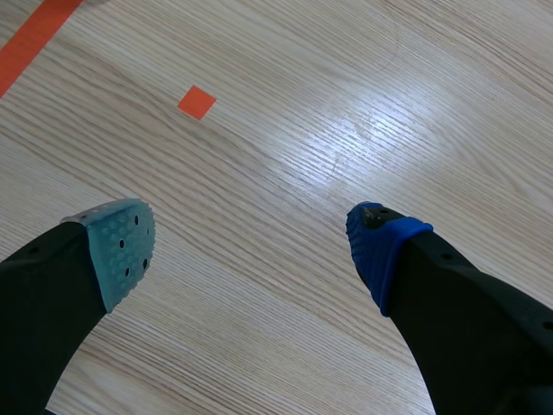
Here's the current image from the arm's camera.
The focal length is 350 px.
- Find the depth of pixel [195, 16]. [meters] A rough figure will do. Tell me briefly.
- Maybe 0.26 m.
- What distance is pixel [152, 381] from the camera at (meters)? A rough figure will do. Answer in a sentence.
- It's roughly 0.22 m from the lens.
- Is the camera more than 0.1 m away from pixel [113, 8]?
- Yes.
- whether pixel [197, 291] is farther from the viewer than pixel [359, 42]
- No.
- distance from camera to pixel [465, 216] (meters)? A rough figure will do. Tell me briefly.
- Estimated at 0.27 m.
- At what distance from the camera does pixel [364, 378] appear (meters)? A rough figure will do. Answer in a sentence.
- It's roughly 0.24 m from the lens.
